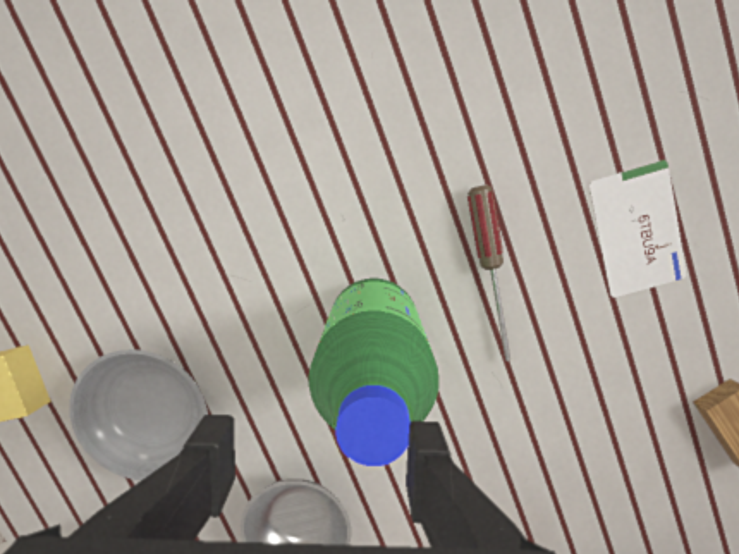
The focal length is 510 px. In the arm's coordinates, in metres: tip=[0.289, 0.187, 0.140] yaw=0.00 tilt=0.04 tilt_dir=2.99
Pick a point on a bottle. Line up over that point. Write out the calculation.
Bottle: at (373, 365)
Going straight down, the gripper lands at: (336, 377)
Offset right in the picture ~ 0.017 m
Offset up in the picture ~ 0.008 m
Picture right, in the arm's axes = (cos(yaw), sin(yaw)) = (cos(0.00), sin(0.00)) = (1.000, 0.000)
Picture up, in the arm's axes = (-sin(yaw), cos(yaw)) = (0.000, 1.000)
Move = offset right * picture right + offset up * picture up = 0.017 * (1.000, 0.000) + 0.008 * (0.000, 1.000) = (0.017, 0.008) m
New position = tip + move = (0.289, 0.187) + (0.017, 0.008) = (0.306, 0.195) m
Length of the move = sqrt(0.017**2 + 0.008**2) = 0.019 m
Lined up already (within 0.02 m)? 0.019 < 0.02, so yes
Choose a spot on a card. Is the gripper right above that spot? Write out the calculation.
Card: at (638, 227)
Going straight down, the gripper lands at: (336, 377)
Offset right in the picture ~ 0.202 m
Offset up in the picture ~ 0.066 m
Picture right, in the arm's axes = (cos(yaw), sin(yaw)) = (cos(0.00), sin(0.00)) = (1.000, 0.000)
Picture up, in the arm's axes = (-sin(yaw), cos(yaw)) = (0.000, 1.000)
Move = offset right * picture right + offset up * picture up = 0.202 * (1.000, 0.000) + 0.066 * (0.000, 1.000) = (0.202, 0.066) m
New position = tip + move = (0.289, 0.187) + (0.202, 0.066) = (0.491, 0.253) m
Length of the move = sqrt(0.202**2 + 0.066**2) = 0.213 m
Lined up (within 0.02 m)? 0.213 >= 0.02, so no
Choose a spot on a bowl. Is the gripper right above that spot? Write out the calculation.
Bowl: at (296, 515)
Going straight down, the gripper lands at: (336, 377)
Offset right in the picture ~ -0.039 m
Offset up in the picture ~ -0.175 m
Picture right, in the arm's axes = (cos(yaw), sin(yaw)) = (cos(0.00), sin(0.00)) = (1.000, 0.000)
Picture up, in the arm's axes = (-sin(yaw), cos(yaw)) = (0.000, 1.000)
Move = offset right * picture right + offset up * picture up = -0.039 * (1.000, 0.000) + (-0.175) * (0.000, 1.000) = (-0.039, -0.175) m
New position = tip + move = (0.289, 0.187) + (-0.039, -0.175) = (0.250, 0.012) m
Length of the move = sqrt((-0.039)**2 + (-0.175)**2) = 0.179 m
Lined up (within 0.02 m)? 0.179 >= 0.02, so no
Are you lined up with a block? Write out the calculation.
Block: at (9, 384)
Going straight down, the gripper lands at: (336, 377)
Offset right in the picture ~ -0.247 m
Offset up in the picture ~ -0.062 m
Picture right, in the arm's axes = (cos(yaw), sin(yaw)) = (cos(0.00), sin(0.00)) = (1.000, 0.000)
Picture up, in the arm's axes = (-sin(yaw), cos(yaw)) = (0.000, 1.000)
Move = offset right * picture right + offset up * picture up = -0.247 * (1.000, 0.000) + (-0.062) * (0.000, 1.000) = (-0.247, -0.062) m
New position = tip + move = (0.289, 0.187) + (-0.247, -0.062) = (0.042, 0.125) m
Length of the move = sqrt((-0.247)**2 + (-0.062)**2) = 0.255 m
Lined up (within 0.02 m)? 0.255 >= 0.02, so no
